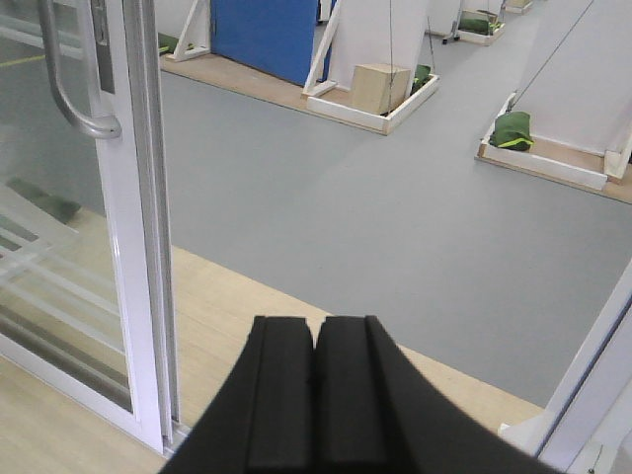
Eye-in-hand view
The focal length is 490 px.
Q: Along the viewing direction, how far away is the surface at x=515, y=139? Tell me briefly.
A: 8.4 ft or so.
Q: Along the viewing direction, how far away is the surface at x=310, y=43? Tell me briefly.
A: 10.3 ft or so.
Q: Along the viewing direction, how far away is the surface at x=211, y=101? Tell me briefly.
A: 9.7 ft or so.
Q: Along the viewing direction, how far away is the surface at x=248, y=317? Tell me briefly.
A: 4.7 ft or so.
Q: Along the viewing direction, how far away is the surface at x=444, y=241? Tell me briefly.
A: 6.3 ft or so.
Q: Along the viewing direction, how far away is the surface at x=575, y=60? Tell me briefly.
A: 9.0 ft or so.
